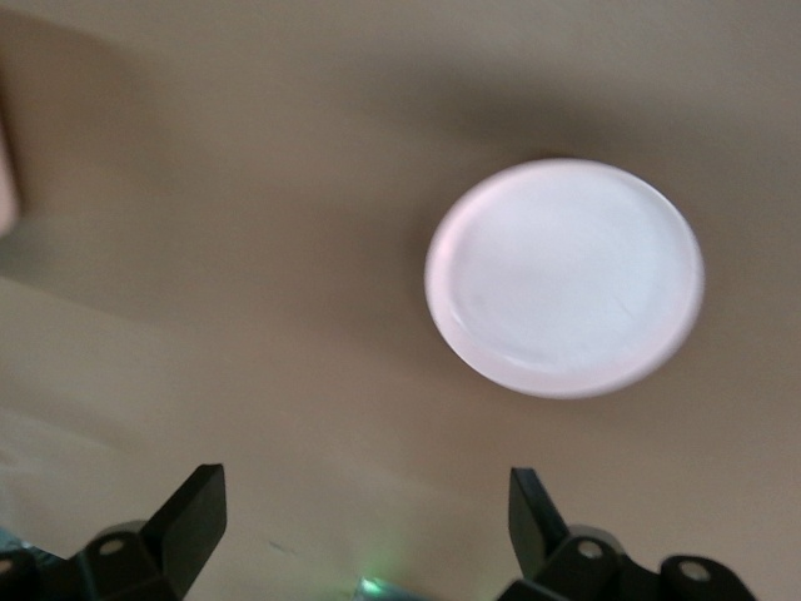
the pink plate @ x=563, y=276 alignment move from the gripper axis ... 13.0 cm right, 5.7 cm up
the pink plate @ x=563, y=276 forward distance from tips along the tool axis ... 19.8 cm
